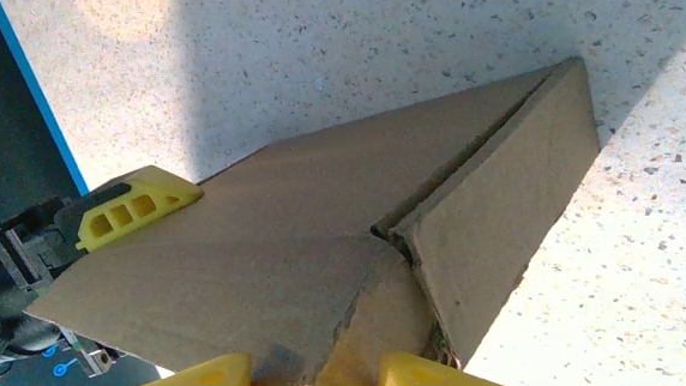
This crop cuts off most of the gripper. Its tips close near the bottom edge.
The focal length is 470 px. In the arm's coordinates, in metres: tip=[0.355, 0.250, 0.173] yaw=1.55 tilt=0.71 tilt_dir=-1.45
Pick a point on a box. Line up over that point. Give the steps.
Box: pixel (360, 239)
Spot straight below the gripper: (316, 375)
Offset right in the picture ≈ -0.011 m (measured parallel to the ground, though from here the point appears right of the landing spot)
Offset up in the picture ≈ 0.012 m
Picture right, in the arm's axes = (cos(yaw), sin(yaw)) = (cos(1.55), sin(1.55)) = (0.021, 1.000)
Picture up, in the arm's axes = (-sin(yaw), cos(yaw)) = (-1.000, 0.021)
Move = offset right × picture right + offset up × picture up = -0.011 × (0.021, 1.000) + 0.012 × (-1.000, 0.021) = (-0.012, -0.011) m
Target = tip + move = (0.355, 0.250) + (-0.012, -0.011) = (0.343, 0.239) m
Length of the move = √((-0.012)² + (-0.011)²) = 0.016 m
Lined up before moving (within 0.02 m)? 0.016 < 0.02, so yes
